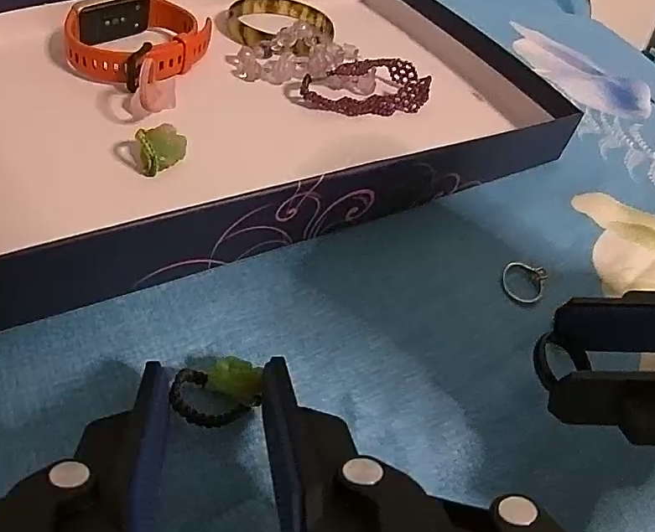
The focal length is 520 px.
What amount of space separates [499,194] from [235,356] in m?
0.144

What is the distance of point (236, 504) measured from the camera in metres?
0.115

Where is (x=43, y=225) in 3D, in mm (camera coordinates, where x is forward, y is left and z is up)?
(149, 92, 13)

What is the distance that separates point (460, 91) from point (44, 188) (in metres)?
0.226

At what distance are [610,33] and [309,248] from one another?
547 millimetres

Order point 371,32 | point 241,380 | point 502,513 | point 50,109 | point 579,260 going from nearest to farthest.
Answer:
point 502,513 → point 241,380 → point 50,109 → point 579,260 → point 371,32

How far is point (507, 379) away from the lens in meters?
0.162

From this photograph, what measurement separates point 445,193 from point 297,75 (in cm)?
9.4

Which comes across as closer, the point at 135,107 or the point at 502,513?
the point at 502,513

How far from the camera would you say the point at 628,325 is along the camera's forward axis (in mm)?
137

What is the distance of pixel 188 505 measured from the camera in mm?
112

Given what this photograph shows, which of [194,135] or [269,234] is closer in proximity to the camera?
[269,234]

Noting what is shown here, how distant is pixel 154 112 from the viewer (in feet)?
0.647

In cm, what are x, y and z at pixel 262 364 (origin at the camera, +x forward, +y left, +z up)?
(14.3, 1.8, -2.8)

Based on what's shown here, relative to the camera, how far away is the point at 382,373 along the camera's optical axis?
15.1cm

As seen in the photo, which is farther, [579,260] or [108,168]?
[579,260]

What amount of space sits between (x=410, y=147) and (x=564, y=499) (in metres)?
0.158

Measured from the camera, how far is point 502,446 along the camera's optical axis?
14.6cm

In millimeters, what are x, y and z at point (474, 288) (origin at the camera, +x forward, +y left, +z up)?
(183, -54, -8)

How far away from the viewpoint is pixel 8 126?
173mm

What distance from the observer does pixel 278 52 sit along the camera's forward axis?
0.799 feet

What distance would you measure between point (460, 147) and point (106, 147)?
133 mm

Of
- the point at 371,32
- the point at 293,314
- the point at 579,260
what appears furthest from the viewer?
the point at 371,32
